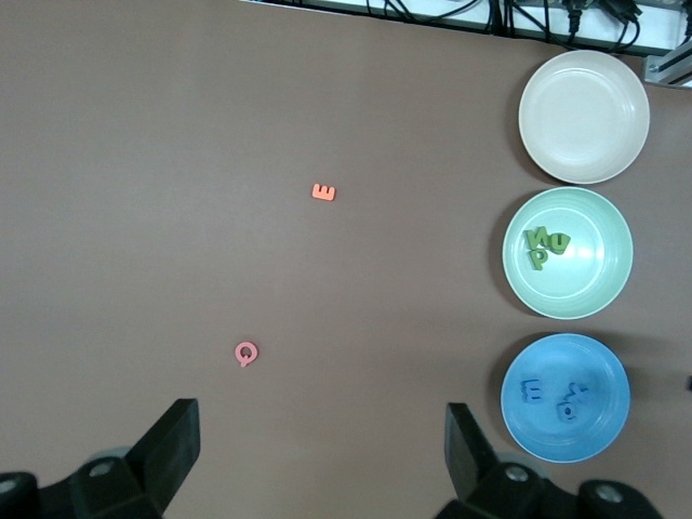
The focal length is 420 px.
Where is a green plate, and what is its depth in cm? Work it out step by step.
Position in the image: (573, 281)
Endpoints: (568, 187), (568, 318)
Span in the image = 318 - 187 = 131 px
Real span ≈ 19.7 cm
Distance = focal length × real span / span in the image = 420 × 19.7 / 131 = 63.2 cm
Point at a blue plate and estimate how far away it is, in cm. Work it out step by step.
Position in the image: (566, 388)
Endpoints: (519, 444), (611, 352)
Span in the image = √((611 - 519)² + (444 - 352)²) = 130 px
Real span ≈ 19.7 cm
Distance = focal length × real span / span in the image = 420 × 19.7 / 130 = 63.6 cm
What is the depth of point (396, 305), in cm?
64.6
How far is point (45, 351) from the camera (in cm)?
63.7
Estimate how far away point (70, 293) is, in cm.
63.6
